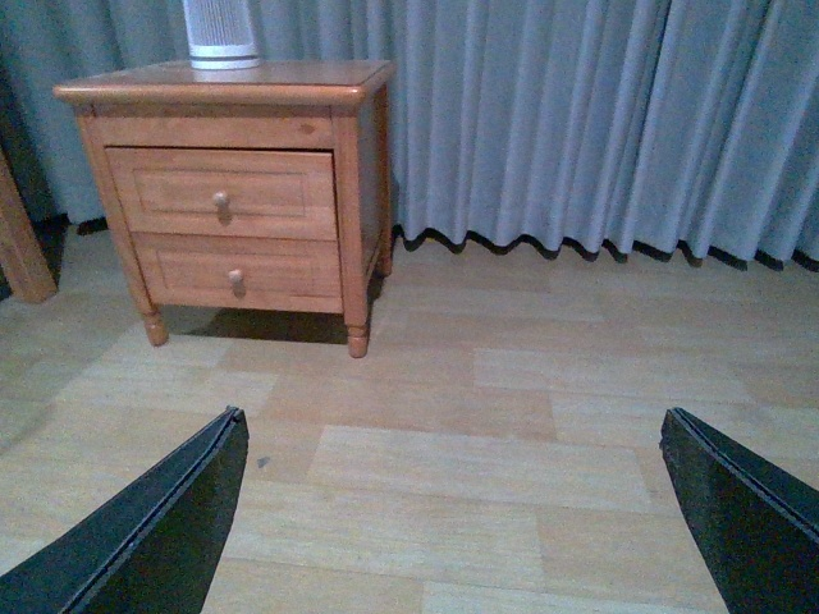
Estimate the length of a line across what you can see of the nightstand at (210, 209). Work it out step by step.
True size ≈ 56.1 cm
Edges: (105, 209), (389, 209)
Apparent size = 389 - 105 = 284 px
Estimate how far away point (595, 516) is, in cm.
69.4
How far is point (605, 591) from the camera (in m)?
0.60
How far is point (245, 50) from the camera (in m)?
0.94
